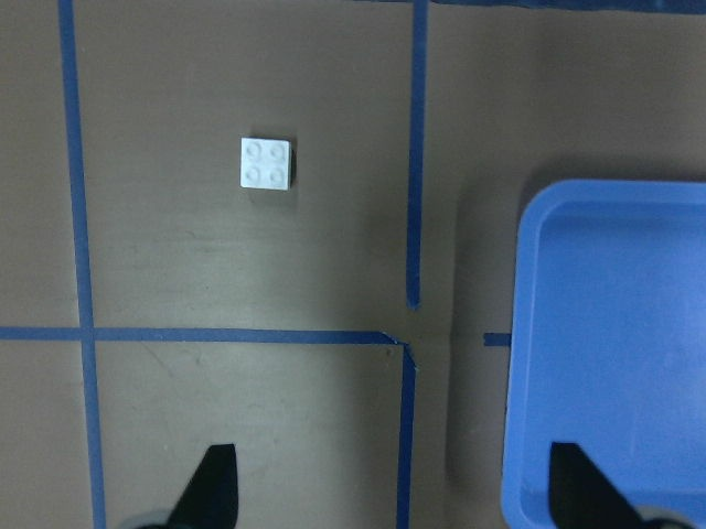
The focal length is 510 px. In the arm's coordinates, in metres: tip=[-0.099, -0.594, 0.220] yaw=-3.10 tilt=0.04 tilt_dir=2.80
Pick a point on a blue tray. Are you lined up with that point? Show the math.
Blue tray: pixel (609, 357)
Where the gripper would land: (363, 305)
Offset right in the image ~ 0.188 m
Offset up in the image ~ -0.046 m
Image right, in the arm's axes = (cos(yaw), sin(yaw)) = (cos(-3.10), sin(-3.10)) = (-0.999, -0.042)
Image up, in the arm's axes = (-sin(yaw), cos(yaw)) = (0.042, -0.999)
Move = offset right * image right + offset up * image up = 0.188 * (-0.999, -0.042) + (-0.046) * (0.042, -0.999) = (-0.190, 0.038) m
Target = tip + move = (-0.099, -0.594) + (-0.190, 0.038) = (-0.289, -0.556) m
Distance to move = sqrt((-0.190)**2 + 0.038**2) = 0.194 m
Lined up (within 0.02 m)? 0.194 >= 0.02, so no
